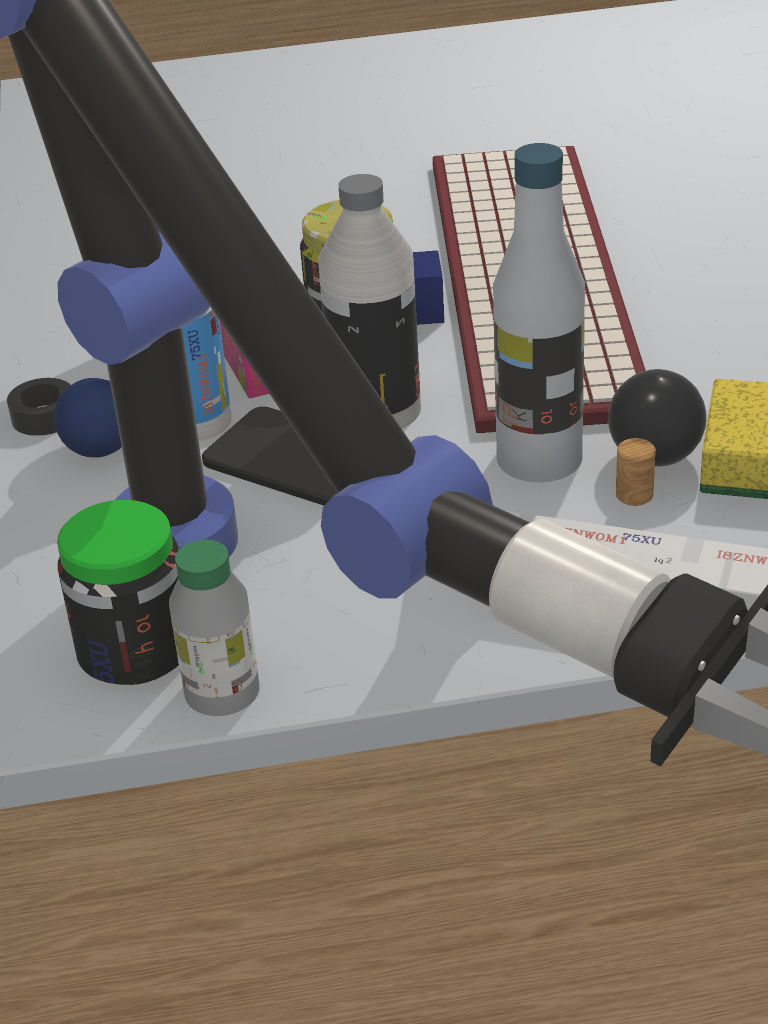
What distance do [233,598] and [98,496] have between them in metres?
0.256

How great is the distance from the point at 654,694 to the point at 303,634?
308 mm

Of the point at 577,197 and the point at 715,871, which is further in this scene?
the point at 715,871

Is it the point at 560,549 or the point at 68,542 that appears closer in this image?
the point at 560,549

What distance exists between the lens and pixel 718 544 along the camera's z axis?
1.069m

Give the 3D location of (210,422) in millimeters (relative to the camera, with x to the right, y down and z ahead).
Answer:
(-125, -65, 1250)

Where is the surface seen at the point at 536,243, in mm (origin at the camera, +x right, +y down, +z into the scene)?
(97, -170, 1096)

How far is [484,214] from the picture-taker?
147.5cm

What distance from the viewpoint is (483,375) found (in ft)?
4.174

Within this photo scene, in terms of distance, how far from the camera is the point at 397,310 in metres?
1.195

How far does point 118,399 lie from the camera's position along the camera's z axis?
1.066 meters

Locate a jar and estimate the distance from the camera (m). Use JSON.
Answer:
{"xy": [120, 590], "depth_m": 1.000}

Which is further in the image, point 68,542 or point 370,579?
point 68,542

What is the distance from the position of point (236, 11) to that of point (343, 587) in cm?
298.9

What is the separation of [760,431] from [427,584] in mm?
252

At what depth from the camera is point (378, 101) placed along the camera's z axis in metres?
1.716

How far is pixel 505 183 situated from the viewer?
151.9cm

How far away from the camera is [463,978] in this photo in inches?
67.52
